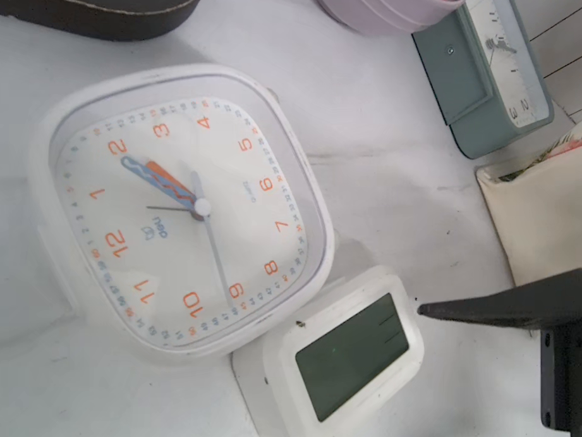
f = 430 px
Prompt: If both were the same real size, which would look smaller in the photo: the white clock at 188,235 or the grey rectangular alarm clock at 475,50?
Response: the grey rectangular alarm clock

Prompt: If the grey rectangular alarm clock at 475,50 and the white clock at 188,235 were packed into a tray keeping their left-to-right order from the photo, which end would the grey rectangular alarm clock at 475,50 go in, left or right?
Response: right

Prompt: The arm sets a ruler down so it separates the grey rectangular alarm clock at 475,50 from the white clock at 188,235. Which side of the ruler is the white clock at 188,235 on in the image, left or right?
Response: left

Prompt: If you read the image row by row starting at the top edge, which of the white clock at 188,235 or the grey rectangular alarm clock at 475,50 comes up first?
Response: the grey rectangular alarm clock

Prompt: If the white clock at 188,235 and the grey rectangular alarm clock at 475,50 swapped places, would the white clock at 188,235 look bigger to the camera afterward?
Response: no

